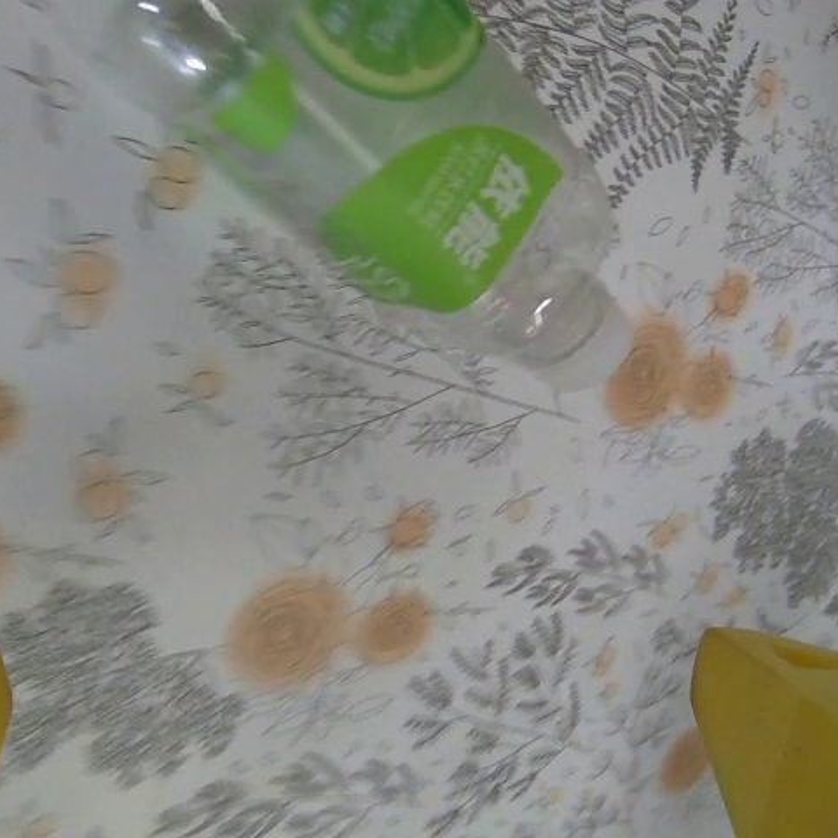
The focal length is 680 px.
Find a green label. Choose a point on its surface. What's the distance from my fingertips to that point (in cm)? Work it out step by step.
Where the fingertips would meet: at (345, 668), depth ~ 9.4 cm
Green label: at (428, 231), depth ~ 15.3 cm
Forward = object depth - fingertip depth = 15.3 - 9.4 = 5.9 cm
Right of the fingertips ~ 2.0 cm
Down from the fingertips ~ -7.7 cm
Distance = sqrt(forward**2 + right**2 + down**2) = sqrt(5.9**2 + 2.0**2 + (-7.7)**2) = 9.9 cm
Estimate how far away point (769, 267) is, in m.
0.293
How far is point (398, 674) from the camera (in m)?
0.250
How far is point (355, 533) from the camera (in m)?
0.227
